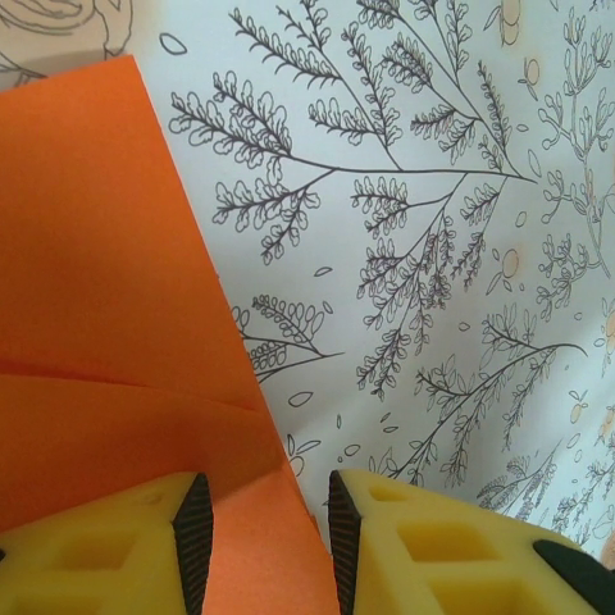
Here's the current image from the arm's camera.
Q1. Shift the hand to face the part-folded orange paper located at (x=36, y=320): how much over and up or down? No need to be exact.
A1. left by 3 cm / up by 4 cm

